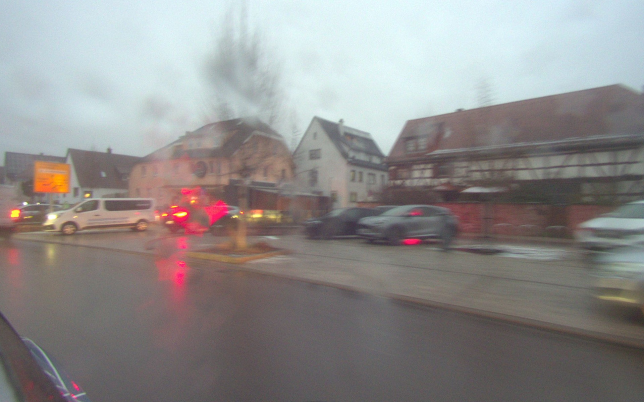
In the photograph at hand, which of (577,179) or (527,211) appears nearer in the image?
(527,211)

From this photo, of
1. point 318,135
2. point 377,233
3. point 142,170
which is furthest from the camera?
point 318,135

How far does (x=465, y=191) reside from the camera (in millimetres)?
27518

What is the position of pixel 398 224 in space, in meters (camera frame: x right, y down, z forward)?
(3.00, 0.87, 12.26)

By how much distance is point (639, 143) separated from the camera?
20.5m

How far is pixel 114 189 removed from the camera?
47834 mm

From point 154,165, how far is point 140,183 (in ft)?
11.4

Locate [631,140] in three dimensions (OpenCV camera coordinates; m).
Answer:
(19.43, -3.60, 20.70)

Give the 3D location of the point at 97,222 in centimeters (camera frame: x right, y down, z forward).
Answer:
(-1208, 121, 1841)

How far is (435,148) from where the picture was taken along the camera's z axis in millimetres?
30393

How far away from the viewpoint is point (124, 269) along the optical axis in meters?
19.2

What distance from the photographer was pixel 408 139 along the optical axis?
31.7 metres

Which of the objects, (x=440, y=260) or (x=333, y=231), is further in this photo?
(x=333, y=231)

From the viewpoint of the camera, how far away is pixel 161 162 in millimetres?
37808

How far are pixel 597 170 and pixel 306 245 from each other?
69.7 feet

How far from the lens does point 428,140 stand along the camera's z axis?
1210 inches

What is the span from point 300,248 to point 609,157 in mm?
22209

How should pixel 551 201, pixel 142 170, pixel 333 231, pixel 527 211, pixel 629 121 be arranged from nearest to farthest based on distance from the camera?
1. pixel 333 231
2. pixel 527 211
3. pixel 551 201
4. pixel 629 121
5. pixel 142 170

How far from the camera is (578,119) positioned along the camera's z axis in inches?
952

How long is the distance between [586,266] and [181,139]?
3794 centimetres

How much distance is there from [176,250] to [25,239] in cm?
1001

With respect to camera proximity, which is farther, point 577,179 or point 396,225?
point 577,179

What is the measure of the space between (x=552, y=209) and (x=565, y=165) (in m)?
6.29
